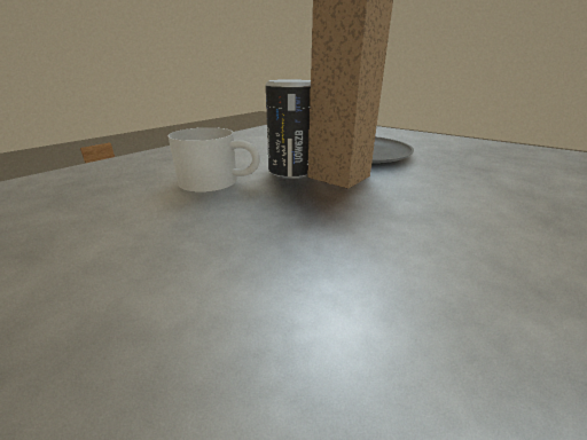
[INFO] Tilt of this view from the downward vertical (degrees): 62 deg
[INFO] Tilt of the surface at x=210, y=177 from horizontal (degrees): 89 deg
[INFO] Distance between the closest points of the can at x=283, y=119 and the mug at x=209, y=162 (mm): 30 mm
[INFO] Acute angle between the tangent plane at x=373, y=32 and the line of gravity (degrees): 0 deg
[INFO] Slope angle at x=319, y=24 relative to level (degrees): 90 deg
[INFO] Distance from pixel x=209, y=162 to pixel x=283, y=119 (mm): 106 mm
